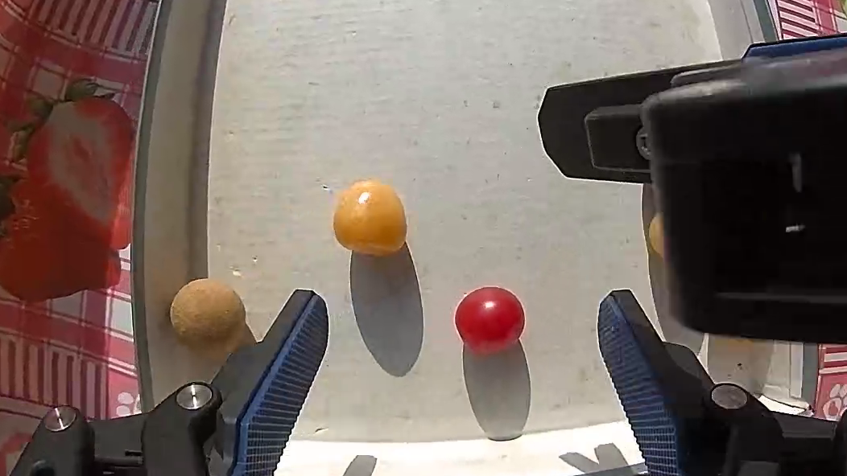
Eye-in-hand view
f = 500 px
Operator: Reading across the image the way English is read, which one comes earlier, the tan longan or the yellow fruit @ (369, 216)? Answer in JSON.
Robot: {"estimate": "the tan longan"}
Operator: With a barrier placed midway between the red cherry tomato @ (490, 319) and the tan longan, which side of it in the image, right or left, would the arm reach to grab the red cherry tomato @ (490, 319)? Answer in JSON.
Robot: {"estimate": "right"}
